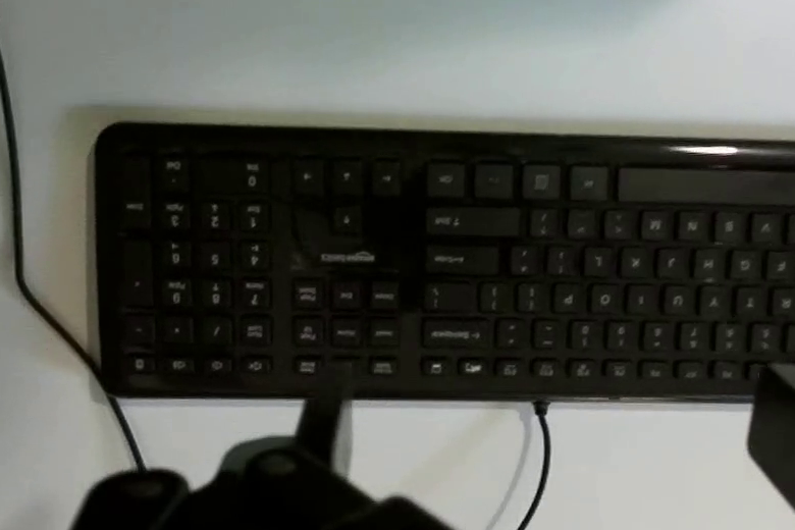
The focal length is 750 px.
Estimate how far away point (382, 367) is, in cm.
38.1
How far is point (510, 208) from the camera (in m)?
0.372
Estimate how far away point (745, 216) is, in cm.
38.0
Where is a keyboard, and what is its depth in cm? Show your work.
Pixel: (447, 265)
Endpoints: (535, 398), (541, 134)
Size in pixels = √((541 − 535)² + (398 − 134)²) = 264 px
Physical size ≈ 13.5 cm
Depth = focal length × physical size ÷ size in pixels = 750 × 13.5 ÷ 264 = 38.4 cm
